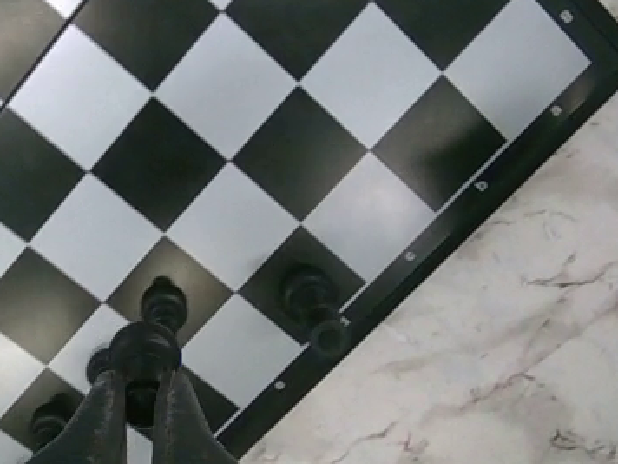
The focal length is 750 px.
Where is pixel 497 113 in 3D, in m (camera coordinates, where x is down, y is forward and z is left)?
(-0.037, 0.252, -0.057)

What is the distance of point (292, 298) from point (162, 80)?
0.081m

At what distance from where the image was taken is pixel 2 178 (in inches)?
8.94

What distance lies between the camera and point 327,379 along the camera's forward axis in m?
0.289

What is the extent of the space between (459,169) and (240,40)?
0.082 m

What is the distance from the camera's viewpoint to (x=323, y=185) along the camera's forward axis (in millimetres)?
248

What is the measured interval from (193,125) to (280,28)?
3.9cm

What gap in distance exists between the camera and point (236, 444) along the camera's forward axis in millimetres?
271

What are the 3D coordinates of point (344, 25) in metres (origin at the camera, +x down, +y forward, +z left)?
(-0.061, 0.235, -0.009)

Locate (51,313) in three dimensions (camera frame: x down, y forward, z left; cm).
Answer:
(2.7, 24.3, 8.7)

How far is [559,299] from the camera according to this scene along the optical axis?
296 millimetres

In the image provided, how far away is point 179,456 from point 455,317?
208 millimetres

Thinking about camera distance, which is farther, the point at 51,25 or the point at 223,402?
the point at 223,402

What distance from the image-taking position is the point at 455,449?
30.8cm

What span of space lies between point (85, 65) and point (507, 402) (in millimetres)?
203

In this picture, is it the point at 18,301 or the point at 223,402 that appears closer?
the point at 18,301

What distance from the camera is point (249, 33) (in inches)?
9.07

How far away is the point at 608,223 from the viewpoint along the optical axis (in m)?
0.290

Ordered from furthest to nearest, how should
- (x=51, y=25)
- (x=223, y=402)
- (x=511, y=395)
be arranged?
1. (x=511, y=395)
2. (x=223, y=402)
3. (x=51, y=25)

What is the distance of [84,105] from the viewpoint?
22.6cm

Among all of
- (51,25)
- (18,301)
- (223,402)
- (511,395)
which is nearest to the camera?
(51,25)

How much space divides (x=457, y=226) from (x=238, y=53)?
0.303ft

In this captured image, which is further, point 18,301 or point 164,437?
point 18,301
